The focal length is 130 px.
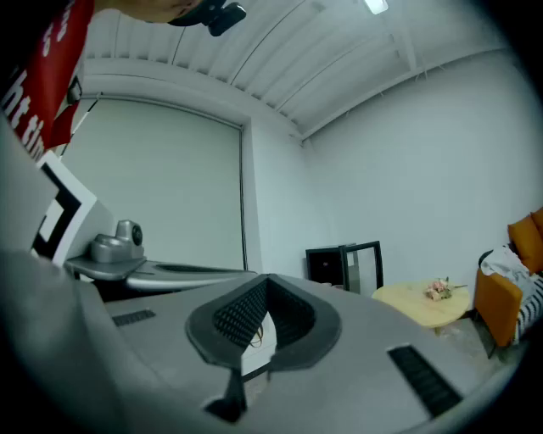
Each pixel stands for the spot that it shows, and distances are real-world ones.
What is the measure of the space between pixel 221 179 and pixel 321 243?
144.0cm

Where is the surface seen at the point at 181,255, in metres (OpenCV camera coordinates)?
(-0.664, 0.310, 0.821)

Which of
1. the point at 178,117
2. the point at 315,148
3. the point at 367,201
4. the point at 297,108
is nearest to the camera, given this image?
the point at 178,117

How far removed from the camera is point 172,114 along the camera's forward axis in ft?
3.021

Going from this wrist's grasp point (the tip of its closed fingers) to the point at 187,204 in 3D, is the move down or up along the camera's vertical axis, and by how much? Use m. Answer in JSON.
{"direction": "up", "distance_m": 0.128}

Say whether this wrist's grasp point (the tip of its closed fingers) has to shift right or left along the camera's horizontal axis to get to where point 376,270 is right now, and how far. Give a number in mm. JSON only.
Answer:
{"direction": "right", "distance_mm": 898}

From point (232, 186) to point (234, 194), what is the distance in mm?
91

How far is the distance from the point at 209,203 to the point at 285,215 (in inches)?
28.32

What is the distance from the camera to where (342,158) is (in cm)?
153.0

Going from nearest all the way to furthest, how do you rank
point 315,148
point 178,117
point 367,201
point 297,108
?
point 178,117 < point 367,201 < point 297,108 < point 315,148

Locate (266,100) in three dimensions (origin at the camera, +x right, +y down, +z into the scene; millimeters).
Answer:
(-47, -1537, 1401)

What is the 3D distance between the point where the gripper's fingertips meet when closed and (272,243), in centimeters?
99.8

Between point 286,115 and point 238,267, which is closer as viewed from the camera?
point 238,267

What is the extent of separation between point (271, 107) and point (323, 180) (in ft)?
4.241

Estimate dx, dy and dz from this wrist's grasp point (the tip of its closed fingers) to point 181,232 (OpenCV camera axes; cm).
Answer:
(-67.0, 8.9, 75.1)

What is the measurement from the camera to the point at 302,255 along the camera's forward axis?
4.290ft

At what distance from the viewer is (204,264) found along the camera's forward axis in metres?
0.918

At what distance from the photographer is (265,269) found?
3.175ft

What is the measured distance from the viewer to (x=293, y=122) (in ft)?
5.838

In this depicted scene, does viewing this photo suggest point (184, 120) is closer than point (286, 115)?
Yes

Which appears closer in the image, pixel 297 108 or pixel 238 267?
pixel 238 267

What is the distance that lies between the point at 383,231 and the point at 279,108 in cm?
204.2

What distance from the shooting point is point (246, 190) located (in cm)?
121.7

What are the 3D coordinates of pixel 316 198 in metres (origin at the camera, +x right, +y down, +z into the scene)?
(0.676, -0.222, 1.798)

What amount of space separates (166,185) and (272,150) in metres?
1.147

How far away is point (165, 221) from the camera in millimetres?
799

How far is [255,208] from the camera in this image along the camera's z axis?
1.076 m
